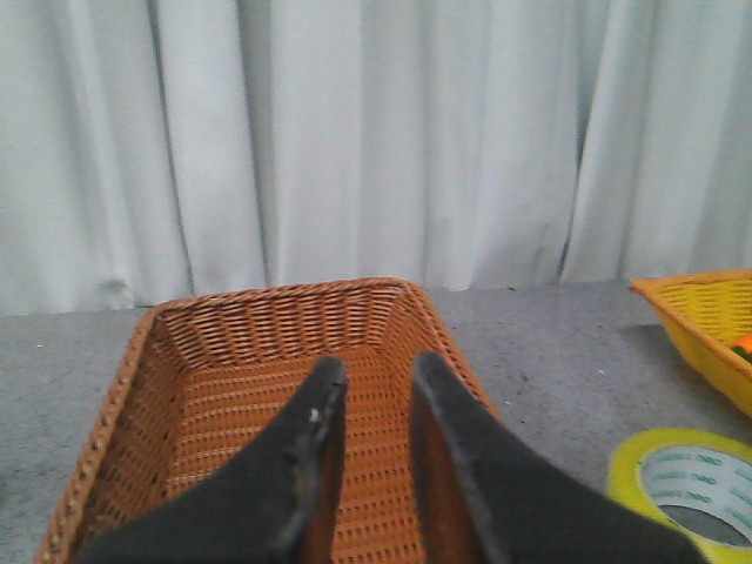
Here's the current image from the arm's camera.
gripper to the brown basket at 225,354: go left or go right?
Looks like left.
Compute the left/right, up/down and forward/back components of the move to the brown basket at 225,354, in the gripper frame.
Move the gripper 12.9 cm to the left, 18.8 cm down and 35.7 cm forward.
